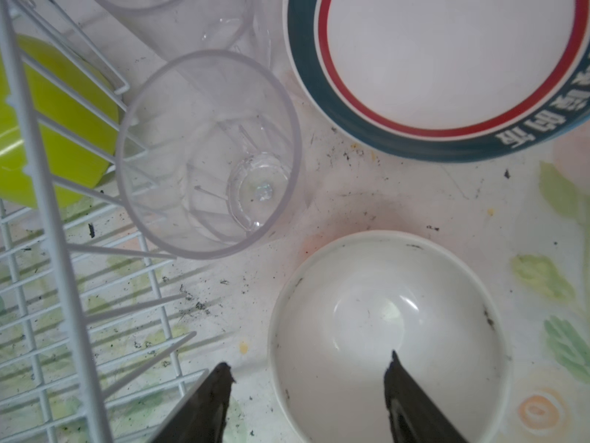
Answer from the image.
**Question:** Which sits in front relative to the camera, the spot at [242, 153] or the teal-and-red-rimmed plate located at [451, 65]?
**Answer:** The teal-and-red-rimmed plate located at [451, 65].

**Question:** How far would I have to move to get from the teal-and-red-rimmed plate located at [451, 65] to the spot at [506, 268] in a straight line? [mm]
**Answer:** 127 millimeters.

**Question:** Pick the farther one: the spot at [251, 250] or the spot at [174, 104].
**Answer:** The spot at [251, 250].

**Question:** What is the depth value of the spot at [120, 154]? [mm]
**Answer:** 115 millimeters.

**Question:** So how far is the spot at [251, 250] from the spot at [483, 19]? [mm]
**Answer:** 199 millimeters.

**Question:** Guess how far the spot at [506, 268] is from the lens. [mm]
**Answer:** 159 millimeters.

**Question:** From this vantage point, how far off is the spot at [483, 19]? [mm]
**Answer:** 142 millimeters.

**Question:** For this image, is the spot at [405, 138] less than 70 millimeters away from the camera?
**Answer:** Nope.

